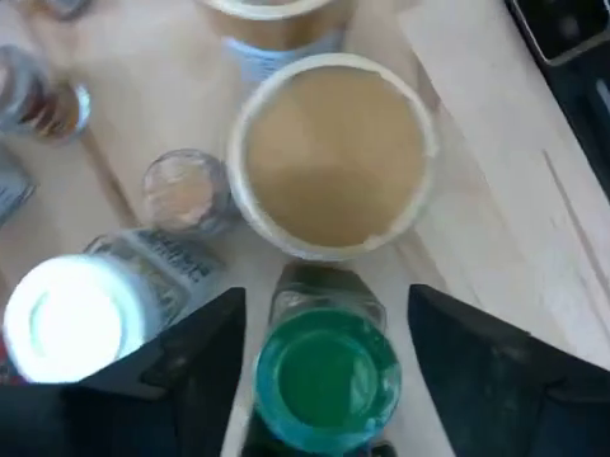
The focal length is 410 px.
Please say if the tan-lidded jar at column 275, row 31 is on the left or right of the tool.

Left.

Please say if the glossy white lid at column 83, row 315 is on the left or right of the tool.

Left.

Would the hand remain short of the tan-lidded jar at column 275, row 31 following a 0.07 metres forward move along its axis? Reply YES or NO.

NO.

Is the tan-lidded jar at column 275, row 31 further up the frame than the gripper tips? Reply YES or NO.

YES.

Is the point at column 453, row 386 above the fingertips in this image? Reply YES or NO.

NO.

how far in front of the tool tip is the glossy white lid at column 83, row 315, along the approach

Approximately 1.1 centimetres.

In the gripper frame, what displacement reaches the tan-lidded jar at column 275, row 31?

1.3 centimetres to the left, then 7.0 centimetres up, then 4.0 centimetres forward.

